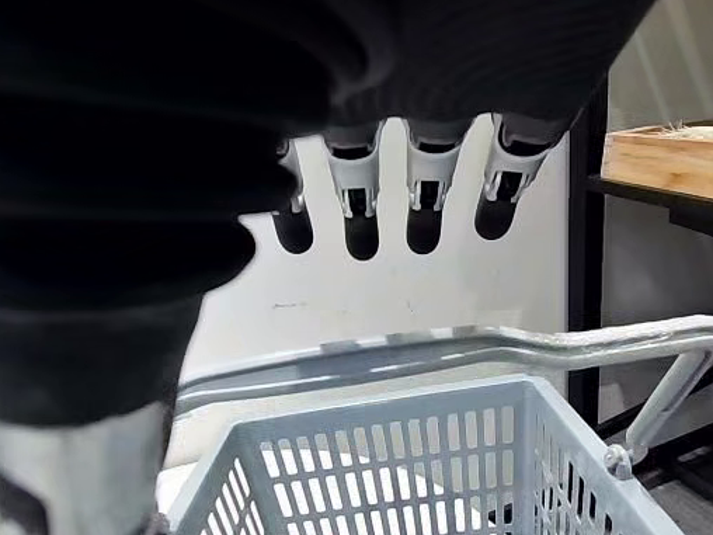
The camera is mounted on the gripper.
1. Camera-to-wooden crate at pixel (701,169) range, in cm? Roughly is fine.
about 60 cm
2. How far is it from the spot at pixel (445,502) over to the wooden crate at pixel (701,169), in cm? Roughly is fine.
about 57 cm
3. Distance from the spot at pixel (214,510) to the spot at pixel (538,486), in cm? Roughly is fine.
about 26 cm
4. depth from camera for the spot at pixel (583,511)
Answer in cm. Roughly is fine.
about 27 cm
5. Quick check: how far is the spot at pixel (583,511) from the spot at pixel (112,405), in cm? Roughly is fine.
about 31 cm
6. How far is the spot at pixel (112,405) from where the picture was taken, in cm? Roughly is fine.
about 7 cm
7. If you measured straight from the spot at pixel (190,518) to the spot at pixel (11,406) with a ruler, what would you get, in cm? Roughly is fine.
about 25 cm
